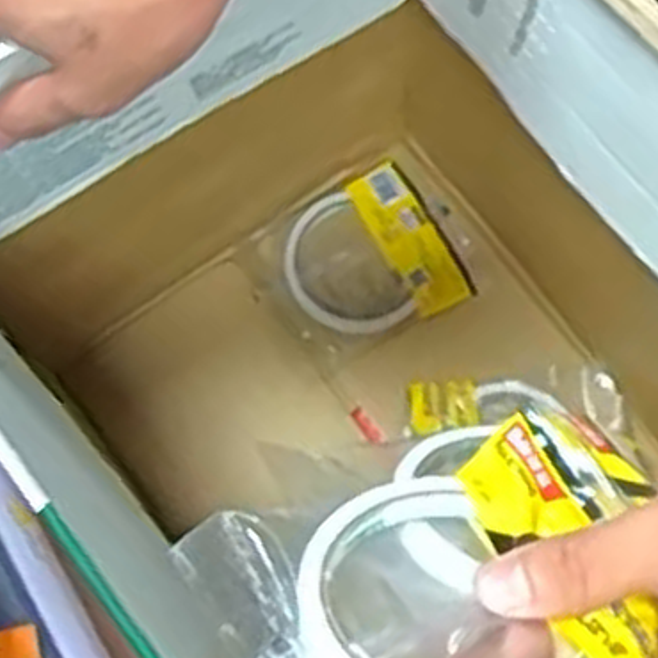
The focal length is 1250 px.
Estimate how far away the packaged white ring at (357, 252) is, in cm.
78.7
